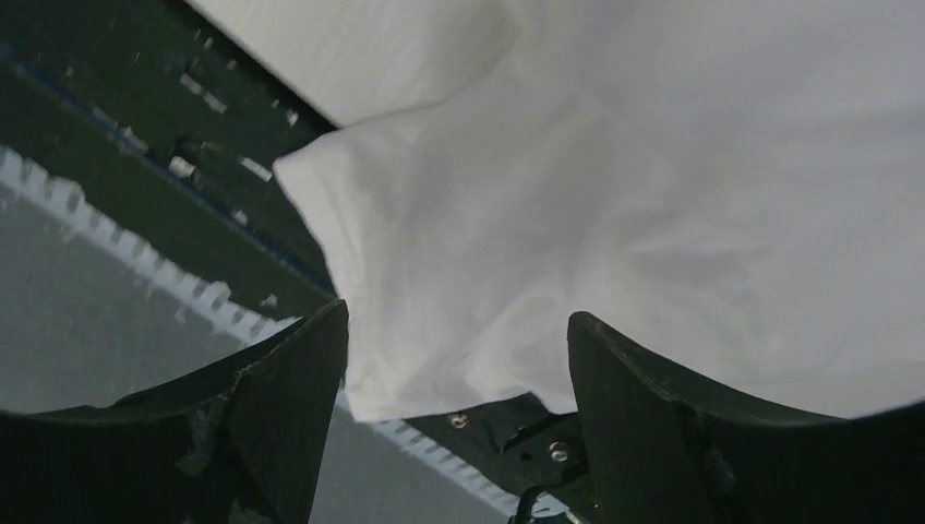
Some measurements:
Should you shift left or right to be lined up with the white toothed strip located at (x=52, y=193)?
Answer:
Left
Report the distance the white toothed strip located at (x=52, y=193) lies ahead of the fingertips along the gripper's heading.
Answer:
0.078 m
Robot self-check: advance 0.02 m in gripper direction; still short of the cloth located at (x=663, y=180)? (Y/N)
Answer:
Y
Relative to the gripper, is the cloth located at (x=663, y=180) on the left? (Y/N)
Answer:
N
